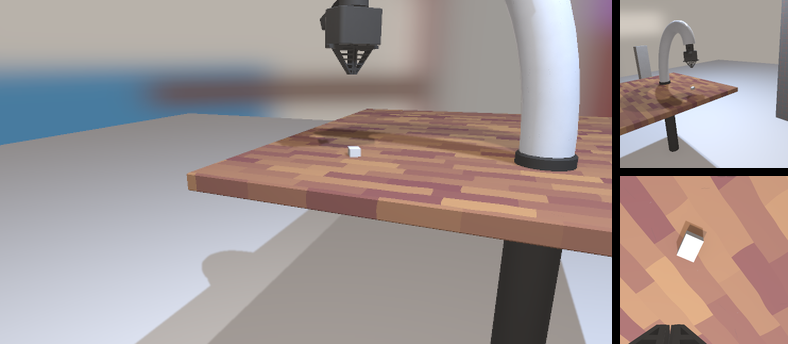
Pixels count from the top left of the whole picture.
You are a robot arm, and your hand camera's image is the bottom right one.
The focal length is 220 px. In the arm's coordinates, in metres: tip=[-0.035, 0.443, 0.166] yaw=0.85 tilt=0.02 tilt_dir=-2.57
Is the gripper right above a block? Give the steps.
Block: at (690, 246)
Spot straight below the gripper: (683, 246)
Gap right in the picture ≈ 0.007 m
Gap up in the picture ≈ 0.001 m
Picture right, in the arm's axes = (cos(yaw), sin(yaw)) = (cos(0.85), sin(0.85)) = (0.660, 0.751)
Picture up, in the arm's axes = (-sin(yaw), cos(yaw)) = (-0.751, 0.660)
Move = gap right * picture right + gap up * picture up = 0.007 * (0.660, 0.751) + 0.001 * (-0.751, 0.660) = (0.004, 0.006) m
Target = tip + move = (-0.035, 0.443) + (0.004, 0.006) = (-0.031, 0.449) m
Distance to move = sqrt(0.004^2 + 0.006^2) = 0.007 m
Lined up (within 0.02 m)? 0.007 < 0.02, so yes
